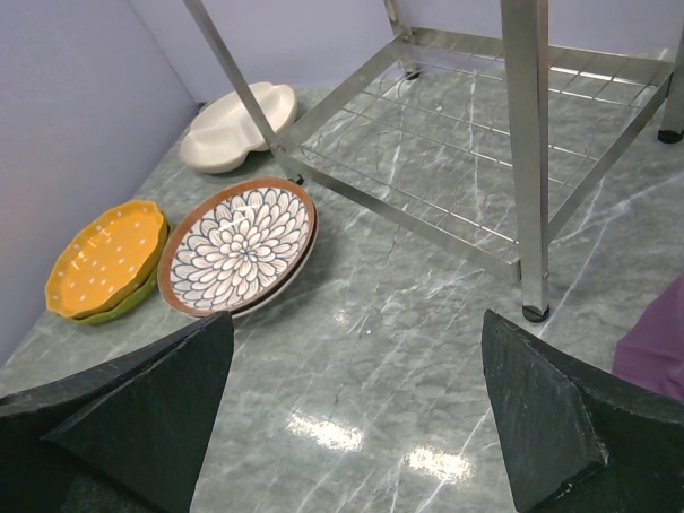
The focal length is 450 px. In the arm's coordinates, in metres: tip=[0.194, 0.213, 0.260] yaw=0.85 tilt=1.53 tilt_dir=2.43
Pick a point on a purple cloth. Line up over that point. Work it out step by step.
Purple cloth: at (669, 355)
Going straight down, the gripper lands at: (478, 483)
Error right in the picture ≈ 0.155 m
Error up in the picture ≈ 0.072 m
Picture right, in the arm's axes = (cos(yaw), sin(yaw)) = (cos(0.85), sin(0.85)) = (0.660, 0.751)
Picture up, in the arm's axes = (-sin(yaw), cos(yaw)) = (-0.751, 0.660)
Move = error right · picture right + error up · picture up = 0.155 · (0.660, 0.751) + 0.072 · (-0.751, 0.660) = (0.048, 0.164) m
Goal = tip + move = (0.194, 0.213) + (0.048, 0.164) = (0.242, 0.377) m
Distance to move = √(0.048² + 0.164²) = 0.171 m
Lined up to begin with (within 0.02 m)? 0.171 ≥ 0.02, so no
